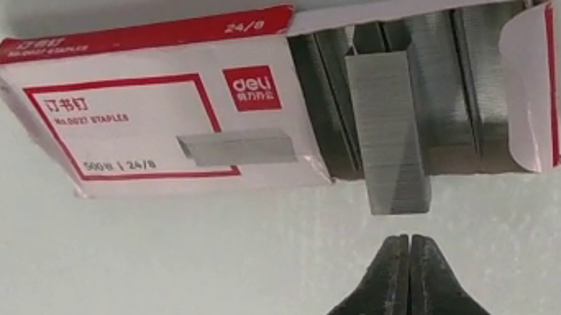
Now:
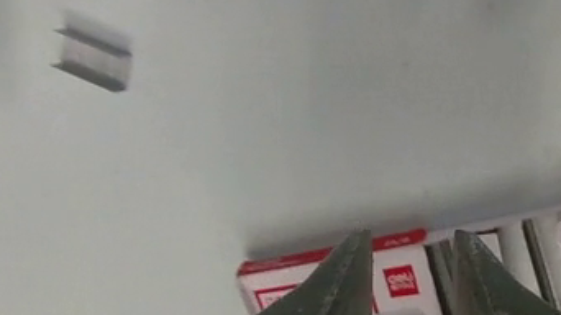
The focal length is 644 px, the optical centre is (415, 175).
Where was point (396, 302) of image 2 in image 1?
[245, 118]
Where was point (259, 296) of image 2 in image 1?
[49, 124]
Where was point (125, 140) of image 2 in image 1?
out of view
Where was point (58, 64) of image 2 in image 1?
out of view
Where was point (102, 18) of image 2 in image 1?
out of view
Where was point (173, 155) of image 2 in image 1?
out of view
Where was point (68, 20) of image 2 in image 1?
out of view
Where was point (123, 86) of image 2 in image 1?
out of view
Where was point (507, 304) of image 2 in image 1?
on the gripper
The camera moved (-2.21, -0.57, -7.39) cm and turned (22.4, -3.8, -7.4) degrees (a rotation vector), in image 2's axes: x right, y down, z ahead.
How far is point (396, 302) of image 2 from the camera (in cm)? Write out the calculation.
In image 1: (245, 118)
Lens distortion: small
Without the rotation = (245, 118) rotated by (-22.4, 3.8, 7.4) degrees = (277, 355)
Shift in x = 277 − 396 = -119 px
Pixels from centre = 277 − 415 = -138 px
Depth = (focal length × move right − pixels from centre × move ahead) / shift = (644 × (-2.21) − (-138) × (-7.39)) / (-119) = (-1423.24 − 1019.82) / (-119) = -2443.06 / (-119) = 20.5 cm
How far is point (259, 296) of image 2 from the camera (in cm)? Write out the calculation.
In image 1: (49, 124)
Lens distortion: small
Without the rotation = (49, 124) rotated by (-22.4, 3.8, 7.4) degrees = (86, 334)
Shift in x = 86 − 259 = -173 px
Pixels from centre = 86 − 415 = -329 px
Depth = (focal length × move right − pixels from centre × move ahead) / shift = (644 × (-2.21) − (-329) × (-7.39)) / (-173) = (-1423.24 − 2431.31) / (-173) = -3854.55 / (-173) = 22.3 cm
